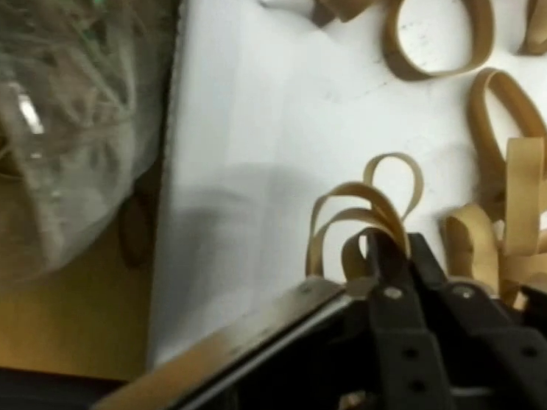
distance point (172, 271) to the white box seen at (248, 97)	82mm
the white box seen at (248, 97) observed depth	217mm
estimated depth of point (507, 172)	212mm
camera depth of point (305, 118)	223mm
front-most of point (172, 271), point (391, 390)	point (391, 390)
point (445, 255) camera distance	247mm
